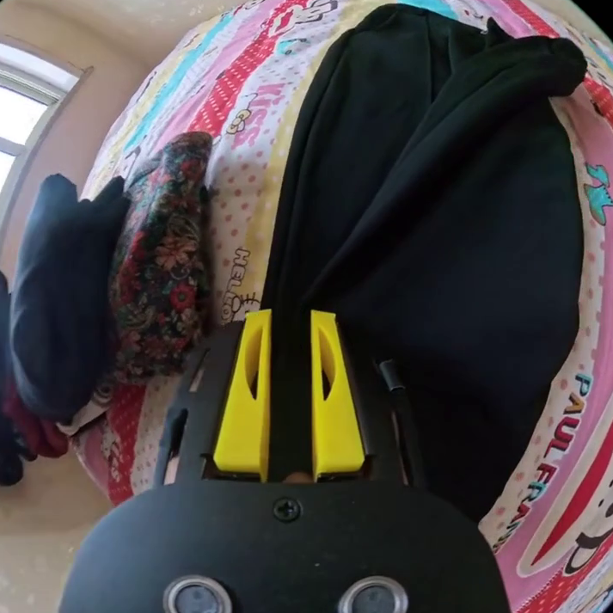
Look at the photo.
[INFO] the point at x=194, y=138 distance from viewpoint (cm): 20.7
[INFO] depth of the point at x=199, y=260 (cm): 21.6
[INFO] farthest of the point at x=99, y=470 and the point at x=360, y=316: point at x=99, y=470
[INFO] the point at x=360, y=316 to the point at x=199, y=260 straight line (cm): 15.8
[INFO] distance the point at x=454, y=187 to the point at x=426, y=363 (cm): 14.4
[INFO] line length the point at x=194, y=138 to the point at x=389, y=214 (cm): 21.4
